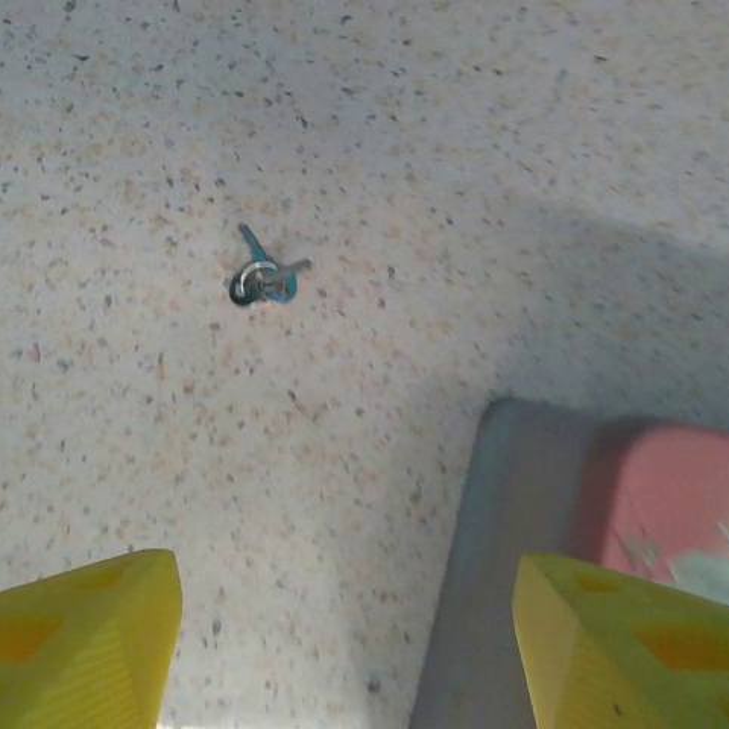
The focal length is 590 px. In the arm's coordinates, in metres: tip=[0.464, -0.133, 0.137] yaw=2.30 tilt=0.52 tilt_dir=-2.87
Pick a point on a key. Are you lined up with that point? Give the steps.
Key: pixel (260, 283)
Spot straight below the gripper: (265, 455)
Error right in the picture ≈ -0.003 m
Error up in the picture ≈ 0.060 m
Picture right, in the arm's axes = (cos(yaw), sin(yaw)) = (cos(2.30), sin(2.30)) = (-0.666, 0.746)
Picture up, in the arm's axes = (-sin(yaw), cos(yaw)) = (-0.746, -0.666)
Move = error right × picture right + error up × picture up = -0.003 × (-0.666, 0.746) + 0.060 × (-0.746, -0.666) = (-0.043, -0.042) m
Target = tip + move = (0.464, -0.133) + (-0.043, -0.042) = (0.421, -0.175) m
Distance to move = √((-0.043)² + (-0.042)²) = 0.060 m
Lined up (within 0.02 m)? 0.060 ≥ 0.02, so no
